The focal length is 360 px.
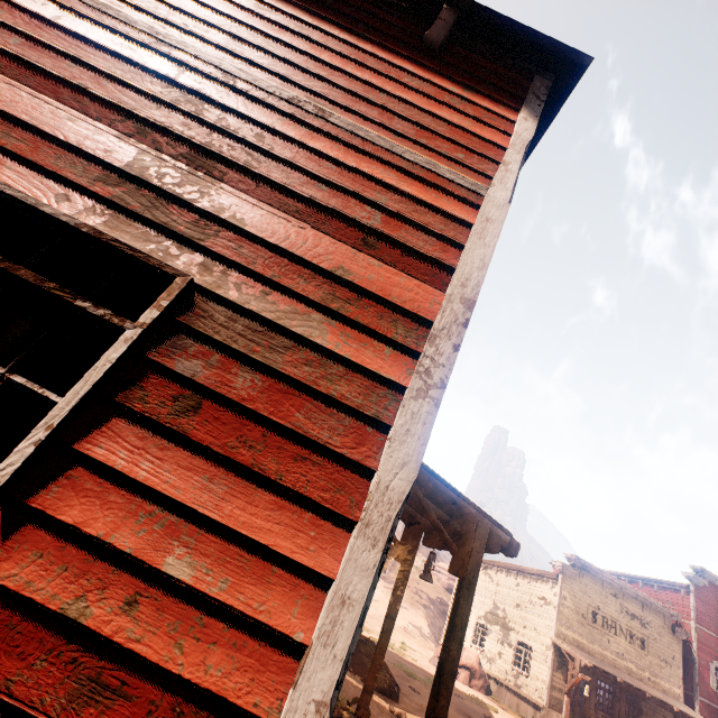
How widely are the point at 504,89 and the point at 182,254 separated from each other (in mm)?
3222

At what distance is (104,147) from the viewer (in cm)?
201

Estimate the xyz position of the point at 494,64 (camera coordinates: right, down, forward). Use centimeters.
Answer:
(129, -280, 342)

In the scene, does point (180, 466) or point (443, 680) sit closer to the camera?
point (180, 466)

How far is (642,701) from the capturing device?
2091 cm

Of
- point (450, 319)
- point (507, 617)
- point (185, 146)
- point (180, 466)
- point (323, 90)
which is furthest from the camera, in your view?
point (507, 617)

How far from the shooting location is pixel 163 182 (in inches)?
78.3

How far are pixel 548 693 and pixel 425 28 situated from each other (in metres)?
27.9

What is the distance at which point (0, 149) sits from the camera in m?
1.89

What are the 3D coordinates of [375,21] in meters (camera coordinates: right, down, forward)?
(0.15, -3.11, 3.31)

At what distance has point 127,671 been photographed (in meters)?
1.13

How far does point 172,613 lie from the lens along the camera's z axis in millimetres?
1210

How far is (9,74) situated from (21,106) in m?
0.34

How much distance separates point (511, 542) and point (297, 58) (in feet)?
17.8

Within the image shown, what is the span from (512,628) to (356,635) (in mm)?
28793

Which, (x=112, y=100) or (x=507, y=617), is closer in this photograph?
(x=112, y=100)

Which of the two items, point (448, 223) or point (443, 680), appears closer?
point (448, 223)

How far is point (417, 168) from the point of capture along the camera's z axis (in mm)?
2498

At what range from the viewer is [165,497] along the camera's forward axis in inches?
53.1

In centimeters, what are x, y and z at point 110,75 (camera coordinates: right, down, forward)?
(-159, -181, 229)

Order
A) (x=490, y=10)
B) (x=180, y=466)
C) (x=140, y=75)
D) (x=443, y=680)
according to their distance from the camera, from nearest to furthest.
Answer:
(x=180, y=466) → (x=140, y=75) → (x=490, y=10) → (x=443, y=680)

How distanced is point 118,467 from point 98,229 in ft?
3.84

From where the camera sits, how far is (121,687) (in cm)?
111
